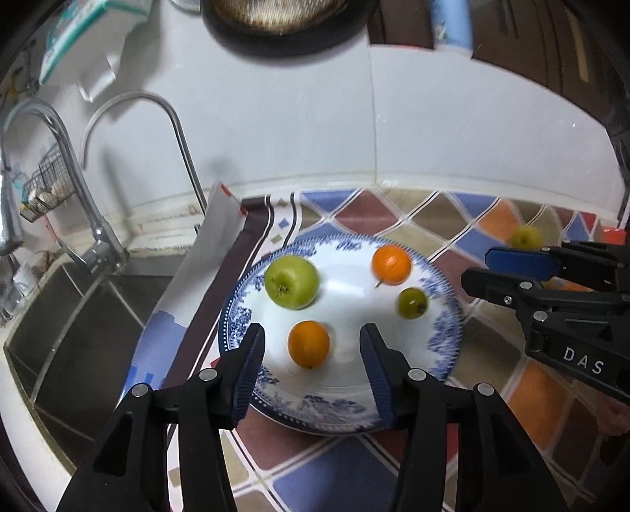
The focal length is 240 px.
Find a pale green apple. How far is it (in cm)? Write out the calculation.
Pixel: (291, 279)
Opposite edges: (272, 262), (311, 301)
Apparent size = sqrt((311 - 272)^2 + (301 - 262)^2) = 55 px
Real size: about 4.8 cm
Distance = focal length * real size / apparent size = 240 * 4.8 / 55 = 20.9 cm
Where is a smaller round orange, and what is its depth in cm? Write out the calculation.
Pixel: (309, 342)
Opposite edges: (288, 337), (328, 350)
Apparent size = sqrt((328 - 288)^2 + (350 - 337)^2) = 42 px
Real size: about 3.1 cm
Distance = focal length * real size / apparent size = 240 * 3.1 / 42 = 17.7 cm
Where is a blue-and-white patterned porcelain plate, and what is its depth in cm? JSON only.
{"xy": [329, 399], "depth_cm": 15.2}
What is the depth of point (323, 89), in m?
0.25
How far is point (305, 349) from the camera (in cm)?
16.5
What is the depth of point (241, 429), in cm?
14.5
